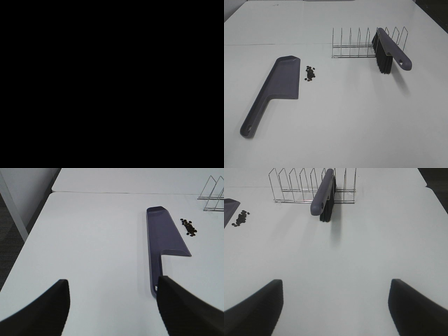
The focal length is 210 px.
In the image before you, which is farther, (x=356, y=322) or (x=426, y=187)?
(x=426, y=187)

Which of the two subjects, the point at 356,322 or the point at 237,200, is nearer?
the point at 356,322

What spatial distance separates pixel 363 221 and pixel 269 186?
396mm

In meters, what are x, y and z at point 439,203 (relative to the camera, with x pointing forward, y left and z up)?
(0.649, -0.317, 0.151)

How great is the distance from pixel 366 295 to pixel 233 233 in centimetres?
41.0

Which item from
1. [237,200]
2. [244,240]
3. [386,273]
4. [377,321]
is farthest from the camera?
[237,200]

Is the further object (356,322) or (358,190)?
(358,190)

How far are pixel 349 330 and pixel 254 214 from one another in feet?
1.526

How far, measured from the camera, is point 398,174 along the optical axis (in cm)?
79.9

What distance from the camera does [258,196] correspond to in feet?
2.402

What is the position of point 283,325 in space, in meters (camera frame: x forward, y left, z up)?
(0.396, 0.097, -0.135)

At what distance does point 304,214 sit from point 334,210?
0.309 feet

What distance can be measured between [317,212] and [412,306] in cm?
34.5

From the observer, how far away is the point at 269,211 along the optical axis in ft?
2.171

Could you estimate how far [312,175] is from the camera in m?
0.835

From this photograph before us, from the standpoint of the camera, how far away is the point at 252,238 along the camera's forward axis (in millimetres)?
578

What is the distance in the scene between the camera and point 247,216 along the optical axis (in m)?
0.649

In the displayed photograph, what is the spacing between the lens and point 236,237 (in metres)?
0.585

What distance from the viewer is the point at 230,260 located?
52.7 cm

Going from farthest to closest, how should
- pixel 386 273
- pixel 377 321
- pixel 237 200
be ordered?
1. pixel 237 200
2. pixel 386 273
3. pixel 377 321

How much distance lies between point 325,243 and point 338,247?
0.036 metres

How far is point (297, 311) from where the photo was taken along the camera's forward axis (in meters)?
0.414

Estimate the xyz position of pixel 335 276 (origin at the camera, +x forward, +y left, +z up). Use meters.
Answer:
(0.473, 0.000, -0.051)
